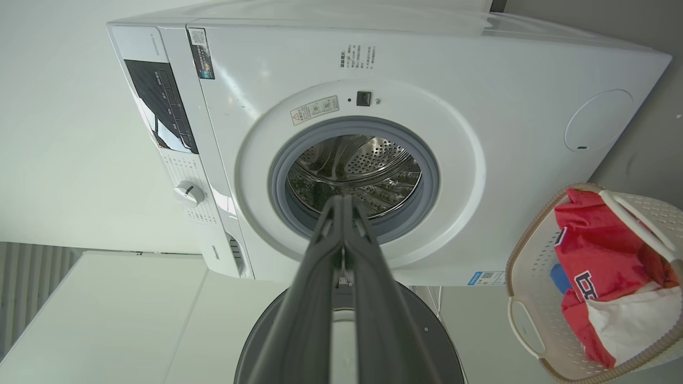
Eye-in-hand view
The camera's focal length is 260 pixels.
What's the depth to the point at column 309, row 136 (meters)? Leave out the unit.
0.461

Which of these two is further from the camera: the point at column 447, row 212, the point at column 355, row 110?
point at column 447, row 212

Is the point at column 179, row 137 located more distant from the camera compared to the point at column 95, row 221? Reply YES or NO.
NO.

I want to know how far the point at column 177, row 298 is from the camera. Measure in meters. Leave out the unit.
1.264

